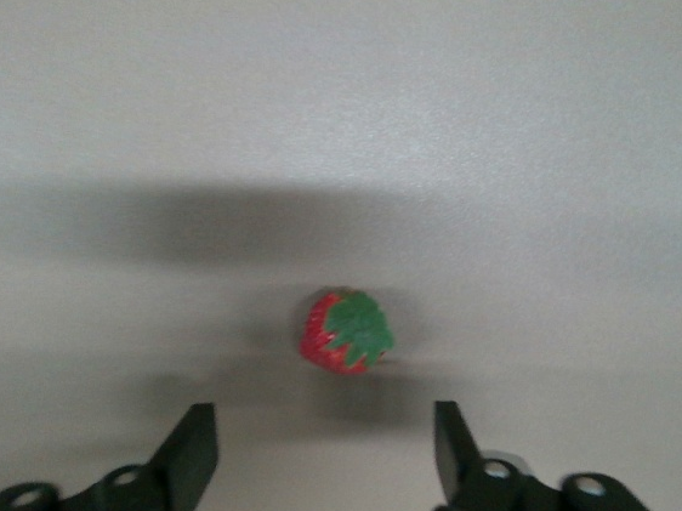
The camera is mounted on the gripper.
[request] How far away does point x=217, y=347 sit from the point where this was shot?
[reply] 19.1 centimeters
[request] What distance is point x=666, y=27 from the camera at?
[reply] 17.3 centimeters
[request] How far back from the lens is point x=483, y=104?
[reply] 17.7 centimeters
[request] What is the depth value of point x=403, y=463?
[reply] 19.9 centimeters
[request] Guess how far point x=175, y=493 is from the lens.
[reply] 12.1 centimeters
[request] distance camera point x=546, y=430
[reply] 19.7 centimeters
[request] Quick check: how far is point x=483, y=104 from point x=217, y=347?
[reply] 14.1 centimeters
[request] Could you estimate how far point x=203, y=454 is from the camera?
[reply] 14.3 centimeters
